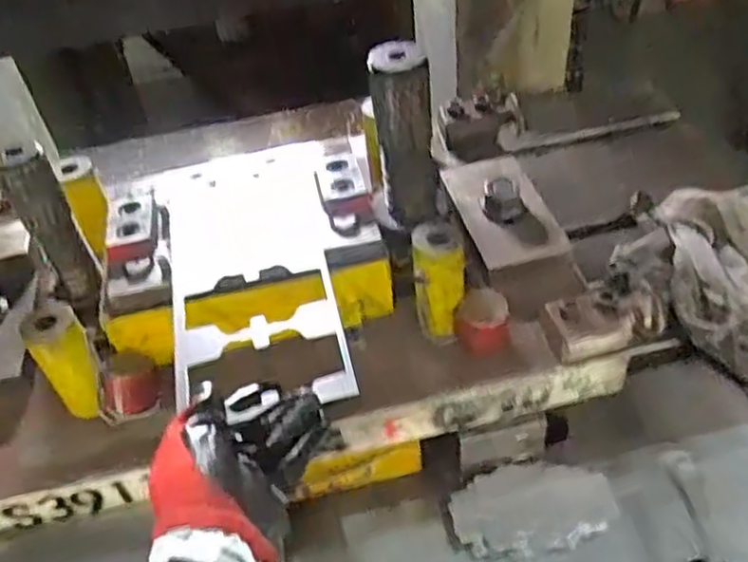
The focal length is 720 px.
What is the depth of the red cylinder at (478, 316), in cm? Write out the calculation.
Edges: (482, 287), (482, 354)
Physical span ≈ 5.4 cm
Apparent span = 354 − 287 = 67 px
Distance from the camera = focal length × physical span ÷ apparent span = 720 × 5.4 ÷ 67 = 58.0 cm
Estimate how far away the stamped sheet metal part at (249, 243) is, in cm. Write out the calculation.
Edges: (314, 155), (314, 390)
Physical span ≈ 19.0 cm
Apparent span = 390 − 155 = 235 px
Distance from the camera = focal length × physical span ÷ apparent span = 720 × 19.0 ÷ 235 = 58.2 cm
